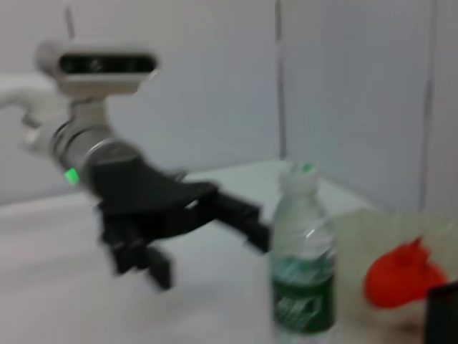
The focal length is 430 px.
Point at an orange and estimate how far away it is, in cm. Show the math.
Position in the image: (400, 276)
Edge pixels: (367, 299), (428, 260)
Size in pixels = √((428 − 367)² + (299 − 260)²) = 72 px
True size ≈ 7.1 cm
Distance from the camera = focal length × true size ÷ size in pixels = 430 × 7.1 ÷ 72 = 42.4 cm
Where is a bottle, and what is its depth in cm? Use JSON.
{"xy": [303, 267], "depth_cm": 36.7}
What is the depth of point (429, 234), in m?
0.54
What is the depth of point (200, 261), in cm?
57.5
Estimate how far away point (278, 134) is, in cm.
97.6
